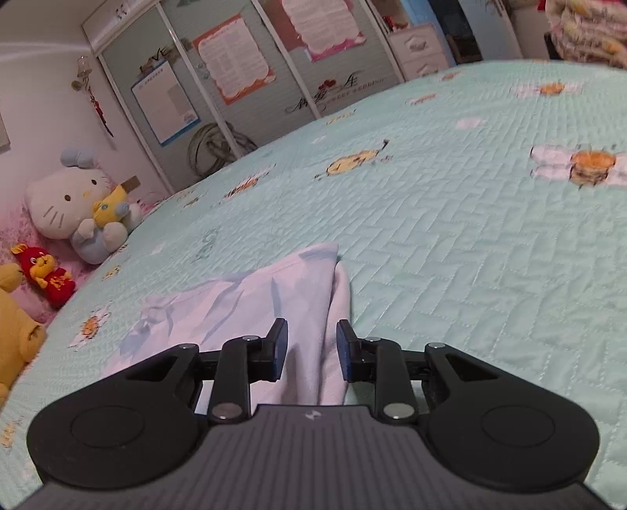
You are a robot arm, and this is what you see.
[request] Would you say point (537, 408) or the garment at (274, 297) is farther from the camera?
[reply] The garment at (274, 297)
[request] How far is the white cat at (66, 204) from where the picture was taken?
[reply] 897 millimetres
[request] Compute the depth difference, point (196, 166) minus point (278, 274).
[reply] 1909 millimetres
